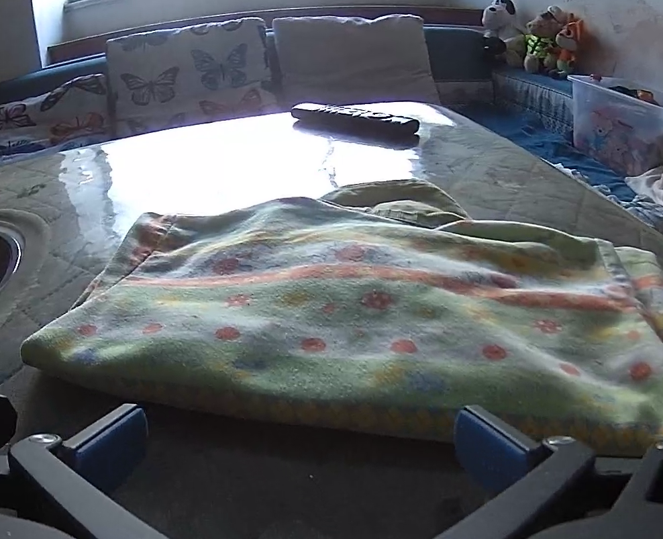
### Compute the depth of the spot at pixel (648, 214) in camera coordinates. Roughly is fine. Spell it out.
ninety-five centimetres

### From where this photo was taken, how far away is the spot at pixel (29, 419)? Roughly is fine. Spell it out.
nineteen centimetres

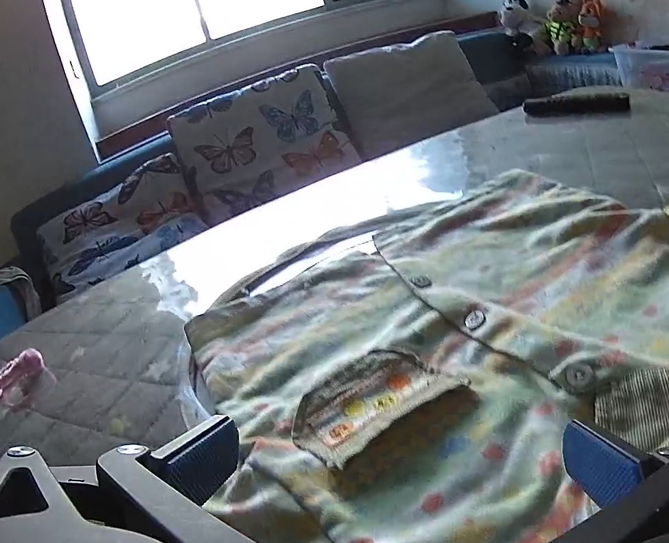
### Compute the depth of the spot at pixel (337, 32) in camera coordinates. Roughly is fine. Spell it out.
two hundred sixty centimetres

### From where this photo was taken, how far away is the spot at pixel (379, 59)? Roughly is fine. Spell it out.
one hundred eighty-eight centimetres

